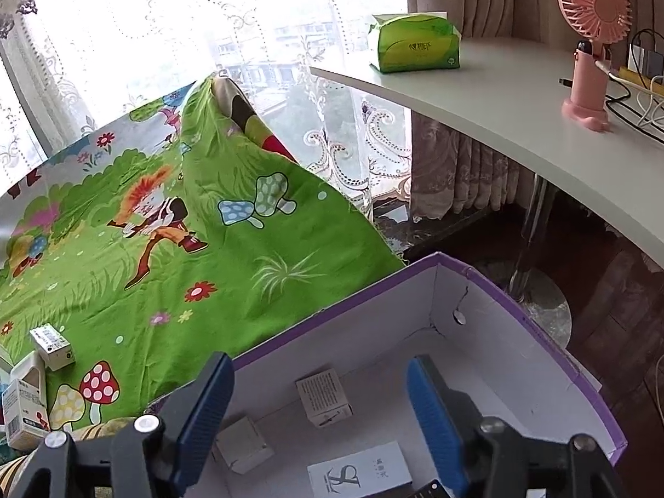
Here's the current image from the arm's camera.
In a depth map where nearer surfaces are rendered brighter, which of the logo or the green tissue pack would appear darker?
The green tissue pack
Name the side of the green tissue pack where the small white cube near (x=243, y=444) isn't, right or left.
Right
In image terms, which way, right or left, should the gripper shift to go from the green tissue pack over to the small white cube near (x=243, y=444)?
Left
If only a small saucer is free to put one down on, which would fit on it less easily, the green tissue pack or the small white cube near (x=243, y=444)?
The green tissue pack
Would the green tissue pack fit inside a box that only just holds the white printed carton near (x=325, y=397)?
No
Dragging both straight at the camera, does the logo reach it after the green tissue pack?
No
